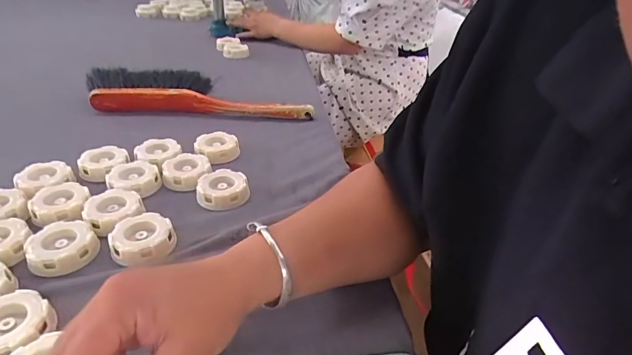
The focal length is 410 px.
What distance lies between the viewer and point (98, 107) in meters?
0.659

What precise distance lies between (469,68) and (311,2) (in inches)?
68.48

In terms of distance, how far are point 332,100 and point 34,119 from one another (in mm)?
671

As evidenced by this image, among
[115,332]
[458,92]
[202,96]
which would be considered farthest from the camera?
[202,96]

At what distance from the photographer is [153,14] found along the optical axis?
3.680 feet

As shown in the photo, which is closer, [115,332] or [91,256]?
[115,332]

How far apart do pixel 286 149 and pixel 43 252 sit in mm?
328

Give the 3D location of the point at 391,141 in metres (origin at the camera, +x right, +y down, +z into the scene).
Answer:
(0.074, -0.035, 0.397)

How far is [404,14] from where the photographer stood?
3.089ft

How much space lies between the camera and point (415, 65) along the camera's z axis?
1.069 metres

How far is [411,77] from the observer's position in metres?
1.071

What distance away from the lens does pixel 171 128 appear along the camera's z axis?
2.234ft

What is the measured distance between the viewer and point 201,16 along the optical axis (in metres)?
1.220

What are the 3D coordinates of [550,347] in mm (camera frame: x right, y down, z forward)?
(133, 97, 233)

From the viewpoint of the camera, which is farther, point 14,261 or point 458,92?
point 14,261

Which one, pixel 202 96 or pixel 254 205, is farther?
pixel 202 96

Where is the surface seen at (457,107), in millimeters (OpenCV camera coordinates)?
(97, -48, 279)

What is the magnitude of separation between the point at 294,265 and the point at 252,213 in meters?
0.171

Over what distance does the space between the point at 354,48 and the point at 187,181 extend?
0.634m

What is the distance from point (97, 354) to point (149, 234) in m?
0.214

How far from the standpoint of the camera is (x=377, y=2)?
867 mm

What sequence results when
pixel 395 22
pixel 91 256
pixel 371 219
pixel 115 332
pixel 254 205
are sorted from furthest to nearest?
pixel 395 22 > pixel 254 205 > pixel 91 256 > pixel 371 219 > pixel 115 332

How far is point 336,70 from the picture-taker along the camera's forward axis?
1138 millimetres
